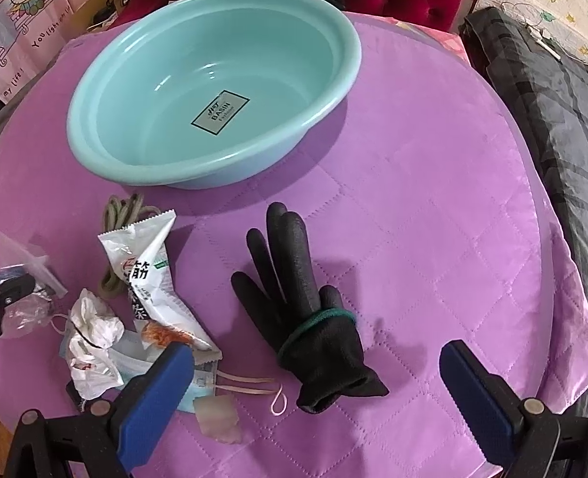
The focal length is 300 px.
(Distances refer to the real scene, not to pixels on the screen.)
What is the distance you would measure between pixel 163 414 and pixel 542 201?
37.9cm

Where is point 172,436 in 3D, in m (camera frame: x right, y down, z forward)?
(-0.109, 0.165, 0.200)

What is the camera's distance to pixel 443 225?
0.246 m

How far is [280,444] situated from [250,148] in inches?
8.57

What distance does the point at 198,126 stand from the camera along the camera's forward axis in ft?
0.948

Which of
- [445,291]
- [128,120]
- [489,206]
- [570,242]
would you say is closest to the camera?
[445,291]

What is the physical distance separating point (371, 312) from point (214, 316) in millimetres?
127

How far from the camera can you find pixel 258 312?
0.204 metres

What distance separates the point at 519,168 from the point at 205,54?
39.2 cm

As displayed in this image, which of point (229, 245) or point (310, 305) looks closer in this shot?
point (310, 305)

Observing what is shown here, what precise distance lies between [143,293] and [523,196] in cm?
37.0

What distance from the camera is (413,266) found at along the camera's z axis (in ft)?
0.775

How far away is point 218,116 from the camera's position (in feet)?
0.956

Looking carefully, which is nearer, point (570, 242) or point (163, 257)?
point (163, 257)

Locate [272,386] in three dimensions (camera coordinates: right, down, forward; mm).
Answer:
(-19, 113, 212)

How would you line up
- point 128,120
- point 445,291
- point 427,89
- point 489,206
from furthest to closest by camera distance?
point 427,89 → point 128,120 → point 489,206 → point 445,291

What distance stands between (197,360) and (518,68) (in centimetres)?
112.2

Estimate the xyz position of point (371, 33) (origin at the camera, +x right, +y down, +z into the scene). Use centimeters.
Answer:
(10.3, -29.8, 34.4)

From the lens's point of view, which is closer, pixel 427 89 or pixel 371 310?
pixel 371 310

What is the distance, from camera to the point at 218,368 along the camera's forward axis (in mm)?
218

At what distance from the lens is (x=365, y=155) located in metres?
0.273

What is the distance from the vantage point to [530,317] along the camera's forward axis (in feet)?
0.687

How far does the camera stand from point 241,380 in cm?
21.0
